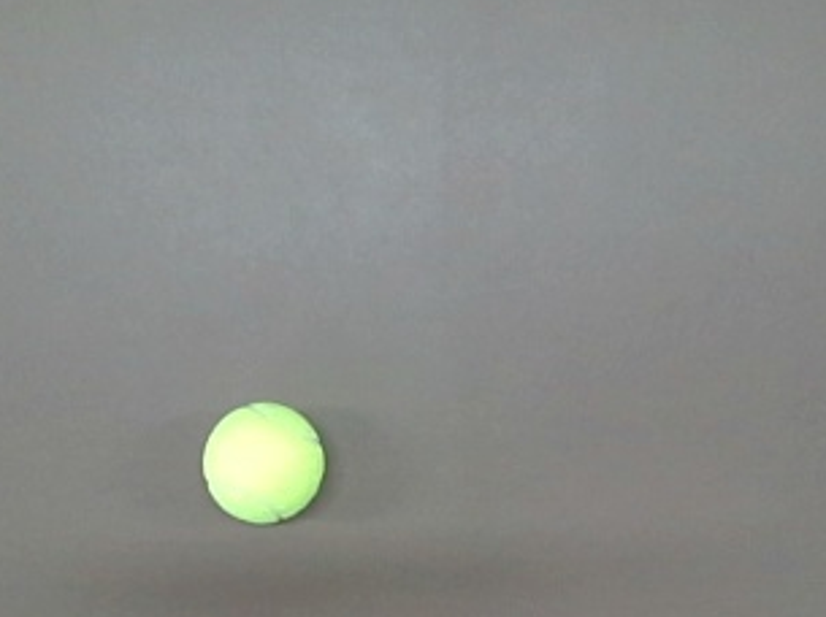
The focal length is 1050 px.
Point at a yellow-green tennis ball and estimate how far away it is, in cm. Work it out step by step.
Position in the image: (266, 450)
Endpoints: (204, 464), (323, 464)
Size in the image = 323 − 204 = 119 px
Real size ≈ 6.5 cm
Depth = focal length × real size / size in the image = 1050 × 6.5 / 119 = 57.4 cm
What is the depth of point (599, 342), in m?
0.600
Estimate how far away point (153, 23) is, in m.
0.575
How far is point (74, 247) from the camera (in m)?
0.592
